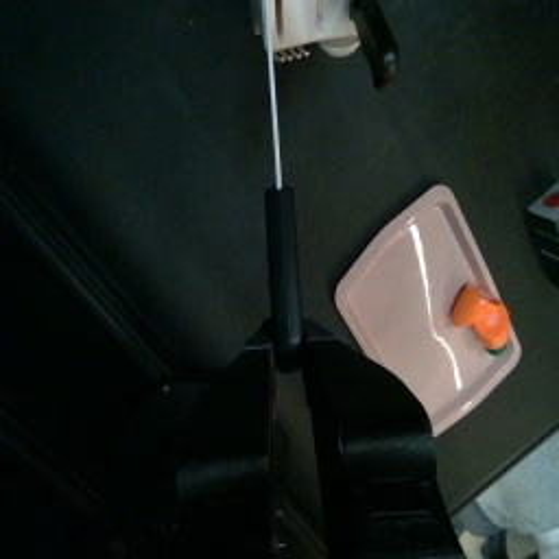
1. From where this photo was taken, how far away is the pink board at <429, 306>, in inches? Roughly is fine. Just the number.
15
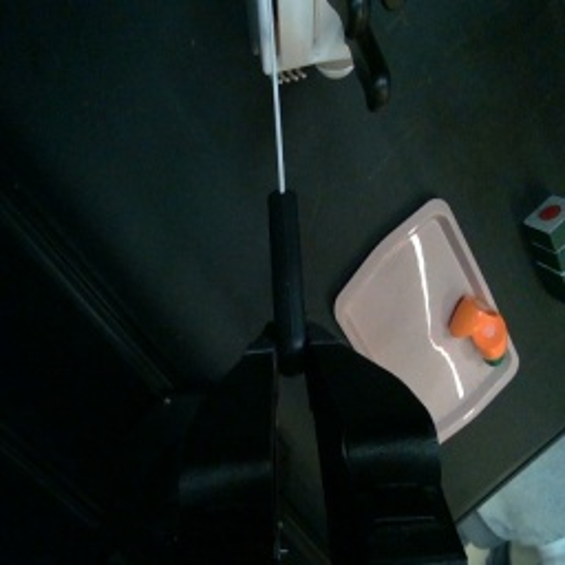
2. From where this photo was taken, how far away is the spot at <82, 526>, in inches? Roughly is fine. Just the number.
17
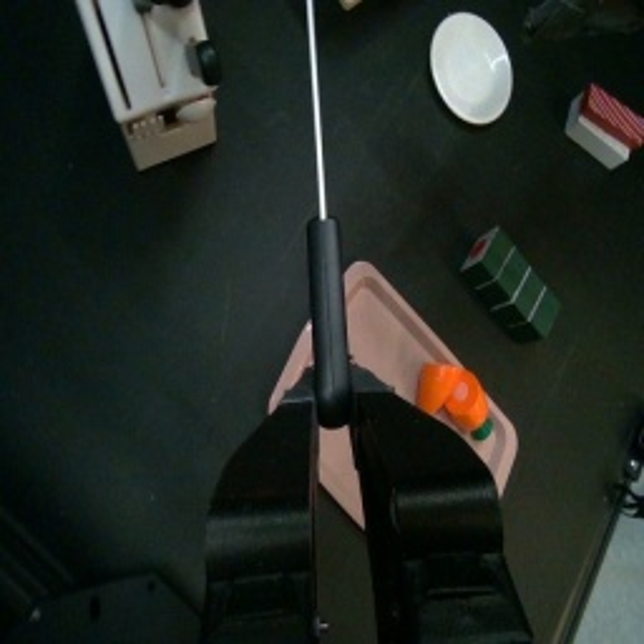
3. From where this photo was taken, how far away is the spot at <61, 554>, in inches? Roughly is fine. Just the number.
12
